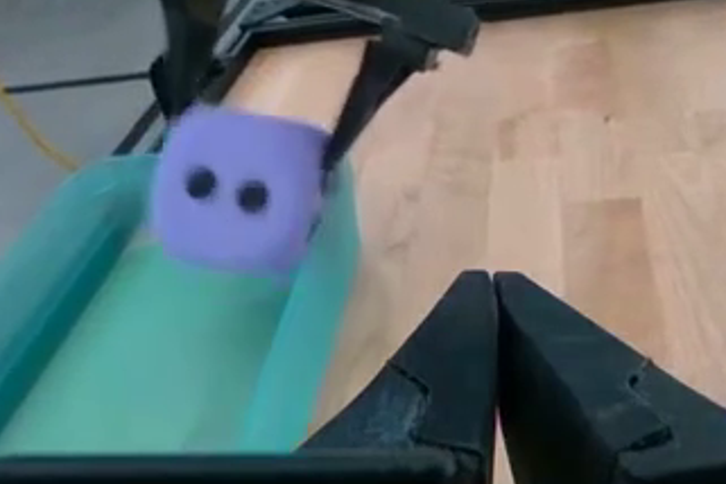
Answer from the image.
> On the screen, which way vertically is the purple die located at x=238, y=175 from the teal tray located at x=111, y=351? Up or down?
Up
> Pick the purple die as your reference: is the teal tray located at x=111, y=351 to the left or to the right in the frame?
Left
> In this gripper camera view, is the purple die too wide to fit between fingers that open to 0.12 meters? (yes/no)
No
